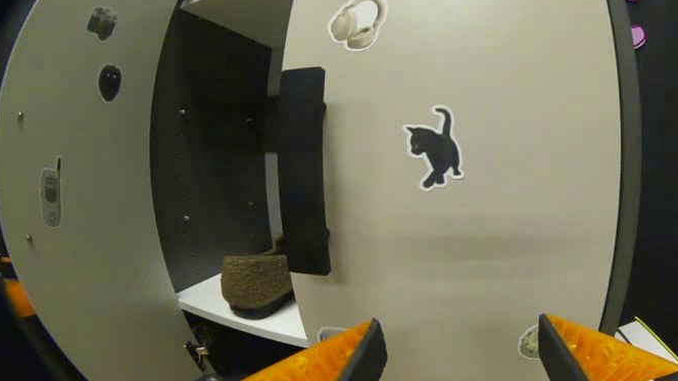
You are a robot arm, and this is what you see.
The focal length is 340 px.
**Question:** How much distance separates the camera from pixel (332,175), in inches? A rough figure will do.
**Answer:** Looks like 9 in.

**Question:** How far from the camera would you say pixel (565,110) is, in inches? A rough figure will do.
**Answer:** About 6 in.

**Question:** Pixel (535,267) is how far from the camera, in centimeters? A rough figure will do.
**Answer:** Somewhere near 18 cm.

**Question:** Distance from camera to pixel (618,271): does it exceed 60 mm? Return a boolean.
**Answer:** True

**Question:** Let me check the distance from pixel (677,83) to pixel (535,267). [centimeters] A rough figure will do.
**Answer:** I'd say 74 cm.

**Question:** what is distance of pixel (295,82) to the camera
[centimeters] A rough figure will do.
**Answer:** That's 18 cm.

